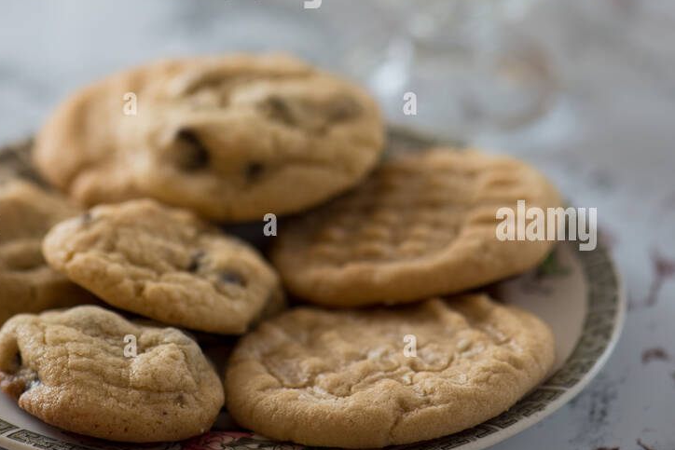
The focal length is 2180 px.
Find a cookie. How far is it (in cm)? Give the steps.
Location: (213, 137)
Edges: (36, 143), (381, 129)
Span in the image = √((381 − 36)² + (143 − 129)²) = 345 px
Physical span ≈ 7.8 cm
Depth = focal length × physical span / span in the image = 2180 × 7.8 / 345 = 49.3 cm
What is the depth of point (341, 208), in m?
0.49
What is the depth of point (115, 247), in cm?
45.5
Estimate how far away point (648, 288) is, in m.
0.50
